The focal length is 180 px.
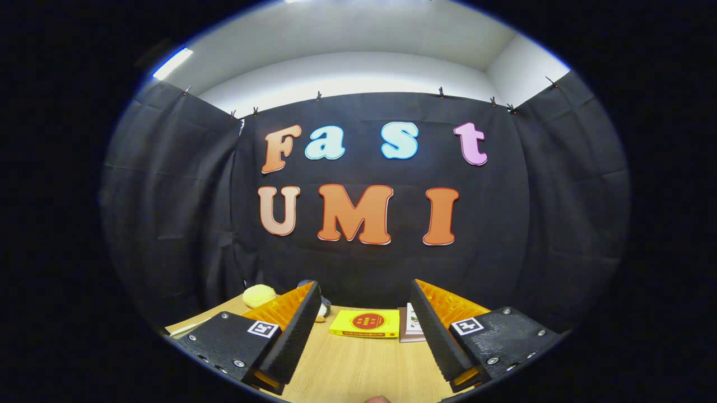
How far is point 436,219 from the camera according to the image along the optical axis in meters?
0.795

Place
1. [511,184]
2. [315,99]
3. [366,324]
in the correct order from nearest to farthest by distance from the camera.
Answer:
[366,324]
[511,184]
[315,99]

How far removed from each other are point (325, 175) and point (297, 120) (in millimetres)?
470

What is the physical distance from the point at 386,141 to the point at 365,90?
1.507ft

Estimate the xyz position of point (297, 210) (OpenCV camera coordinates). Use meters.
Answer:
(-0.353, 0.011, 0.921)

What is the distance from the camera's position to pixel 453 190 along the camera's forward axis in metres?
0.781

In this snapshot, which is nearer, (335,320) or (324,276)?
(335,320)

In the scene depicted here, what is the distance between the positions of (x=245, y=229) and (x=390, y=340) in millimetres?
1078

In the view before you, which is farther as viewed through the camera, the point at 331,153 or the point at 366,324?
the point at 331,153

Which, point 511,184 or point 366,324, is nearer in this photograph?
point 366,324

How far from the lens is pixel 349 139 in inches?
34.29

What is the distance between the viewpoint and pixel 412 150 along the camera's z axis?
2.670 ft

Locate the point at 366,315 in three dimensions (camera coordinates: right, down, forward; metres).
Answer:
(0.009, 0.493, 0.619)

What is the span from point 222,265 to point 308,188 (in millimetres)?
851

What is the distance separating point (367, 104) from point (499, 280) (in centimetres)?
132.3

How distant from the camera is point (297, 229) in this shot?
3.022ft

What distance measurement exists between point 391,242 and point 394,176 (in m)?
0.351

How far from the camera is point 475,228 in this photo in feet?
2.492

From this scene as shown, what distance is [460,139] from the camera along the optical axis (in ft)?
2.532

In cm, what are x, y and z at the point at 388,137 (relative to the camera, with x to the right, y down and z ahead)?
(11.8, -40.2, 83.4)

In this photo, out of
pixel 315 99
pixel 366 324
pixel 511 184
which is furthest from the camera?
pixel 315 99

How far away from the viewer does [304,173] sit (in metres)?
0.913

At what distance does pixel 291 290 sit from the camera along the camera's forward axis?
0.934 m
